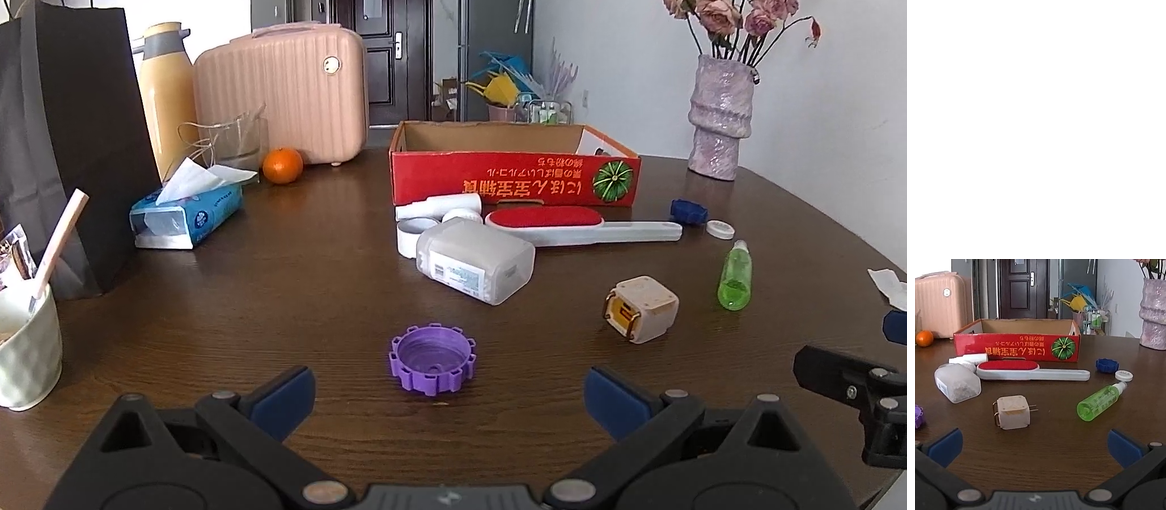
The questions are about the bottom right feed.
Query: Report the depth value at the red cardboard box located at <1017, 347>.
A. 478.9 cm
B. 54.8 cm
C. 112.8 cm
D. 232.4 cm
Result: B
Query: Does the green spray bottle located at <1100, 402> fit in 1 cm of space side to side?
A. Yes
B. No
Result: B
Query: Estimate how far from the lens the green spray bottle located at <1100, 402> is.
A. 33.0 cm
B. 93.5 cm
C. 55.5 cm
Result: A
